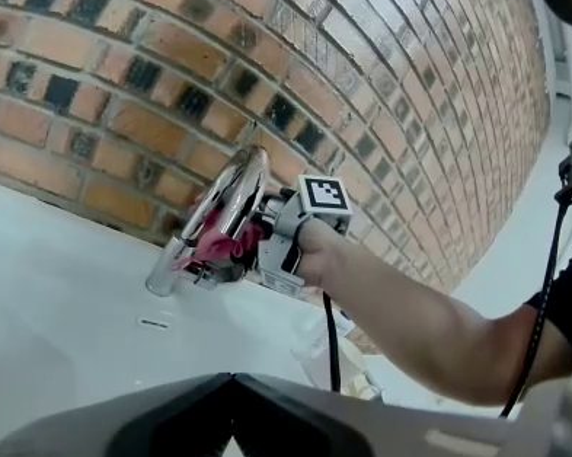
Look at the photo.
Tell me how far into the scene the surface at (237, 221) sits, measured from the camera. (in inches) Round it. The camera is 7 in from the surface at (237, 221).
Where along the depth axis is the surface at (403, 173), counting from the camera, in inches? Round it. 20 in.
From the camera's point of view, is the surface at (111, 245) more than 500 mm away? no
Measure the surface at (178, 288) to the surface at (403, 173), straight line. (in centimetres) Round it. That's roughly 54 cm.
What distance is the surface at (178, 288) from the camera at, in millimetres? Somewhere near 331 mm.
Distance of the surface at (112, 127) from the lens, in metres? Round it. It's 0.23 m away.
